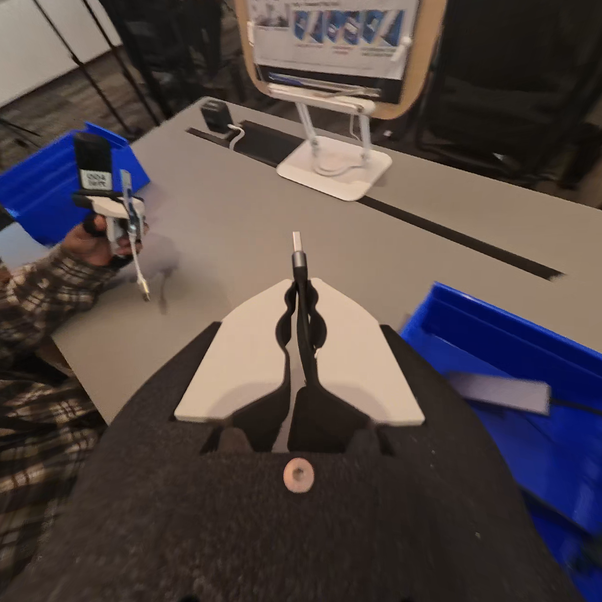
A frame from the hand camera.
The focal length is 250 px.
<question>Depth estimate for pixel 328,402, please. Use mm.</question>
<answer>68 mm.</answer>
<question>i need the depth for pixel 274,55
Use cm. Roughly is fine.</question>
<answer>43 cm.</answer>
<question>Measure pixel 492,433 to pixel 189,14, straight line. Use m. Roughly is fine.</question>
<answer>3.02 m.</answer>
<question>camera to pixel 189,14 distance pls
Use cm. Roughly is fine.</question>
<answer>190 cm.</answer>
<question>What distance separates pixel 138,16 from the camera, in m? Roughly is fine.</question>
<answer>1.80 m.</answer>
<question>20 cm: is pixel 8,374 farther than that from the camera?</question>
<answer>Yes.</answer>
